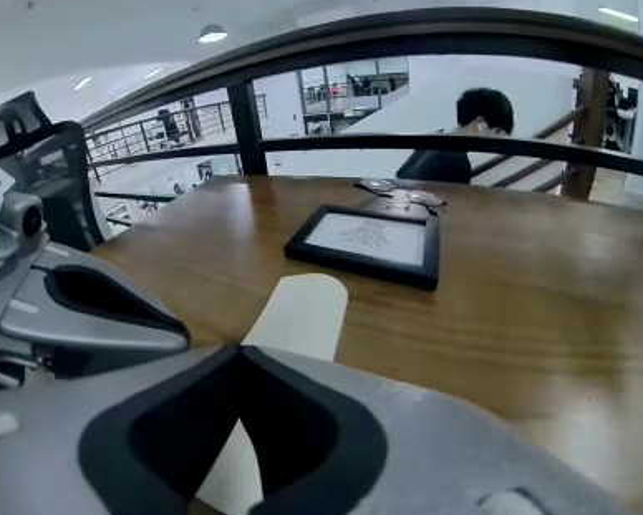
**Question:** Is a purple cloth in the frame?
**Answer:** no

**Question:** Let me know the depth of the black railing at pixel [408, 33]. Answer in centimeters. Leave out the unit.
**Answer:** 34.2

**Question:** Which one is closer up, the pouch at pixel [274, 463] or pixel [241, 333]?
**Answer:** pouch not visible

